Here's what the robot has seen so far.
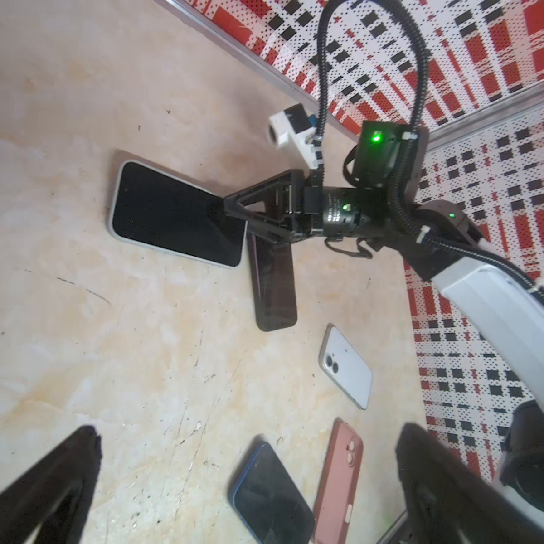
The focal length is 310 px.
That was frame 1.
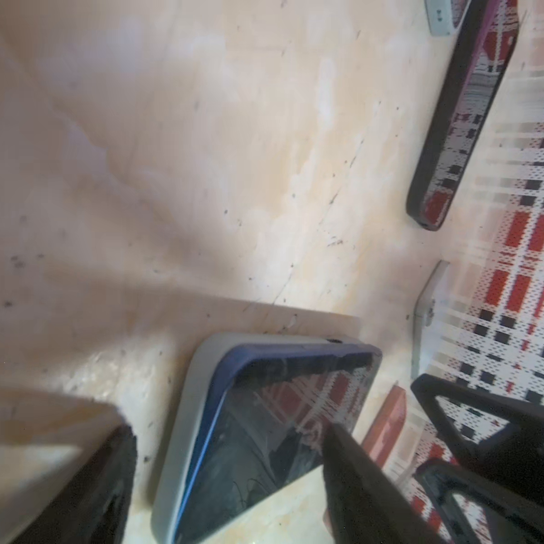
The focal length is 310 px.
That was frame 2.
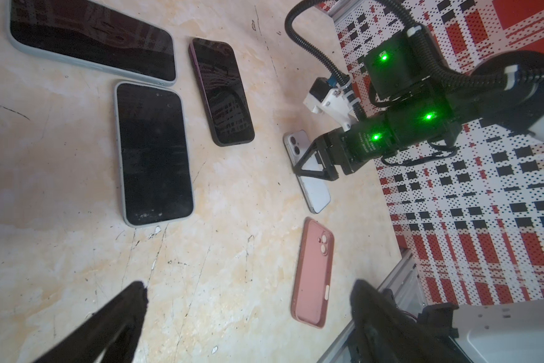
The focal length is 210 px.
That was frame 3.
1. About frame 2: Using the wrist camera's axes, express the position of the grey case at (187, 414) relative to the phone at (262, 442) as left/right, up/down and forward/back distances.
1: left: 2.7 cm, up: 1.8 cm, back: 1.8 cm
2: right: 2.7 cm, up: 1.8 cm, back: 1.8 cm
1
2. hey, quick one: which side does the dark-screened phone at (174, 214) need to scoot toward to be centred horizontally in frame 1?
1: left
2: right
2
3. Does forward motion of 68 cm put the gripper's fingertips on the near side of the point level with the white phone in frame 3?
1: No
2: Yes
1
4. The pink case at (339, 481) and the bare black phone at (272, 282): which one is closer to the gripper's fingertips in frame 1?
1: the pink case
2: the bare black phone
2
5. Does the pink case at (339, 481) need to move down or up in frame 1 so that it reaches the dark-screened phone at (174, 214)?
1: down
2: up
2
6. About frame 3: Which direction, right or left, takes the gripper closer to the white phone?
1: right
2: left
1
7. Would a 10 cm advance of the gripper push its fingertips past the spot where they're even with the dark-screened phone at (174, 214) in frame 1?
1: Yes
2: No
2
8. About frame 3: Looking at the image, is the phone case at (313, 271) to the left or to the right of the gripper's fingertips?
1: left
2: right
2
